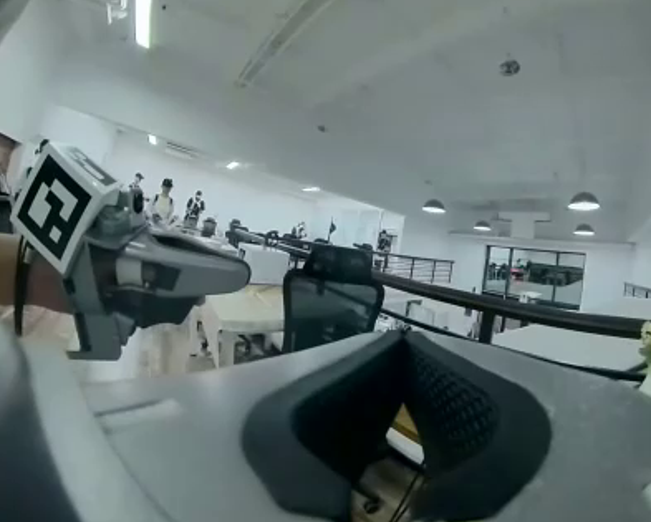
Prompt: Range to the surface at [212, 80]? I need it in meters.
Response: I'd estimate 3.606 meters.

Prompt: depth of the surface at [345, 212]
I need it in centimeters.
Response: Roughly 534.1 centimeters.

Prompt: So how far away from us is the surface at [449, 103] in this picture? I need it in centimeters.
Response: 278.6 centimeters from the camera.

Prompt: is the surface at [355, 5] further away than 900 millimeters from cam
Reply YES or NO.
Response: YES.

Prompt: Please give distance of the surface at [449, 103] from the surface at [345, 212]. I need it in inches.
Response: Best guess: 122.3 inches.

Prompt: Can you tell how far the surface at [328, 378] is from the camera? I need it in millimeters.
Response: It's about 73 millimeters away.

